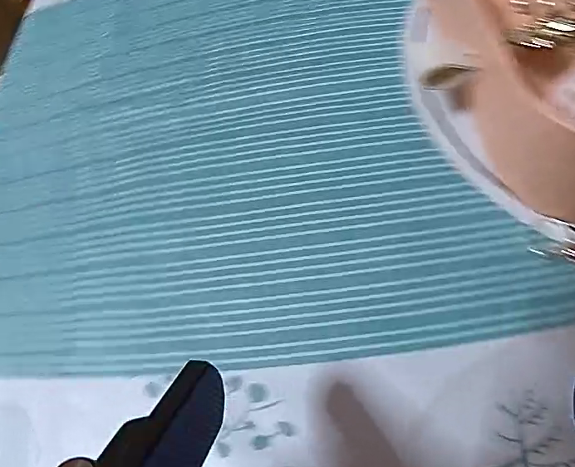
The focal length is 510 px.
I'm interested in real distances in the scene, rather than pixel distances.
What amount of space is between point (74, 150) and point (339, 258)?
0.138 metres

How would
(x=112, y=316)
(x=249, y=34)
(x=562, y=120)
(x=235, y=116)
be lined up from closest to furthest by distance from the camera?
1. (x=562, y=120)
2. (x=112, y=316)
3. (x=235, y=116)
4. (x=249, y=34)

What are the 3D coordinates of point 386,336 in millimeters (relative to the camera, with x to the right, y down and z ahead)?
(31, 33, 159)

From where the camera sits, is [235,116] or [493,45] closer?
[493,45]

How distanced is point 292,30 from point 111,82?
0.093 meters

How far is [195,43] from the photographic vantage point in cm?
23.7

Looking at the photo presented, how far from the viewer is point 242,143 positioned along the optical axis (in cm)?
20.4

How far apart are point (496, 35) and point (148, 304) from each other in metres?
0.150

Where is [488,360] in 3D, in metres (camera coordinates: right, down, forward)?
(0.062, 0.040, 0.148)

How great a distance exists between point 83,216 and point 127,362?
0.223 feet

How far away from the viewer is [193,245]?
0.189 metres

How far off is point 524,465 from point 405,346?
54 mm

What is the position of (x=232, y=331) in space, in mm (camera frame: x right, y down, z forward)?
(-19, 33, 172)

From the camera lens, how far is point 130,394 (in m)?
0.170

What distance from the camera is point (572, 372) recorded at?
139mm

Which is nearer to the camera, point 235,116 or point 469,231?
point 469,231

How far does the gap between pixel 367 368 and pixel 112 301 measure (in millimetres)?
98

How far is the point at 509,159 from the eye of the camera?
159 mm

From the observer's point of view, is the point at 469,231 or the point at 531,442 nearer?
the point at 531,442

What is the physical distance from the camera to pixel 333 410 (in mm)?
153

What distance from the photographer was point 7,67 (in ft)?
0.890

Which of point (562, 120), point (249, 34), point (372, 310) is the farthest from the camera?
point (249, 34)

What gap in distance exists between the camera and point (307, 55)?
0.218 m
